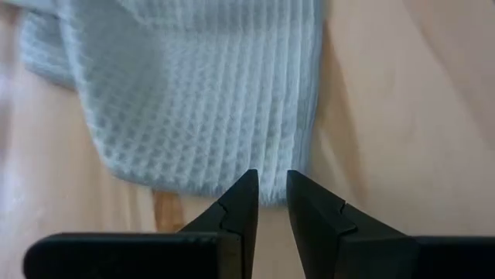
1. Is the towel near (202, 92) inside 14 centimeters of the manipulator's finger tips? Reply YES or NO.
YES
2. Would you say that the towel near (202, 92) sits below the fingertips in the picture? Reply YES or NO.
NO
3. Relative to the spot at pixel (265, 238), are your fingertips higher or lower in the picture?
higher
